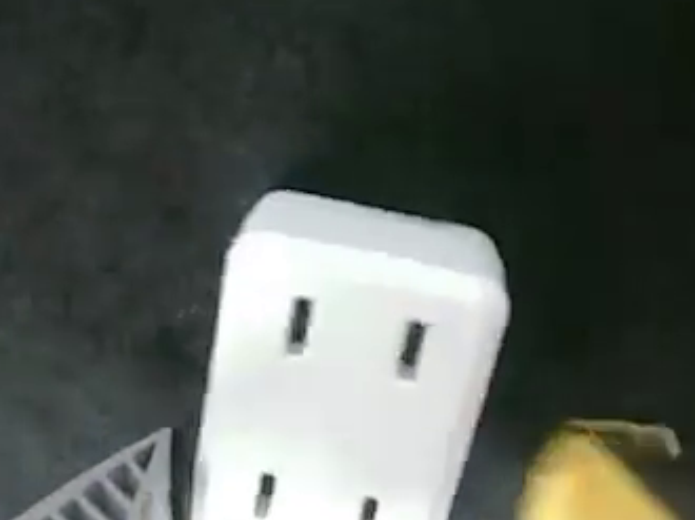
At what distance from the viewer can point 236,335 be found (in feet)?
0.354

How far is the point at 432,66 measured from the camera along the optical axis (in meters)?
0.118

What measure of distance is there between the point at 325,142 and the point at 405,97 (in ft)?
0.037

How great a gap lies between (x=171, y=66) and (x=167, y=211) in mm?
19

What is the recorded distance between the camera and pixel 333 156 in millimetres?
123

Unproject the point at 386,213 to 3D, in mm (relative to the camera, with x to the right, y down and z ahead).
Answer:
(5, -5, 115)

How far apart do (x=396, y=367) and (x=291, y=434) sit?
0.050 ft

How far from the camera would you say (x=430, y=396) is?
0.109 metres

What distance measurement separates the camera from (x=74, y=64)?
12.3cm

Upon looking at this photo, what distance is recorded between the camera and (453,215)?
0.123 metres

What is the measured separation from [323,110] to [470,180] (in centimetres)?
2.0

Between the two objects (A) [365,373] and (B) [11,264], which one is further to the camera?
(B) [11,264]

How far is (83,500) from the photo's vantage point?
106 millimetres

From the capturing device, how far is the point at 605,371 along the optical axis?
0.126 metres

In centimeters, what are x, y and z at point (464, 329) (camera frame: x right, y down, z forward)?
(1.3, 0.8, 10.7)

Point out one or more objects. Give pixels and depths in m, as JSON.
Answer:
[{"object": "white outlet socket", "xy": [348, 413], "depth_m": 0.111}]

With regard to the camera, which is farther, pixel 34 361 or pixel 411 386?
pixel 34 361
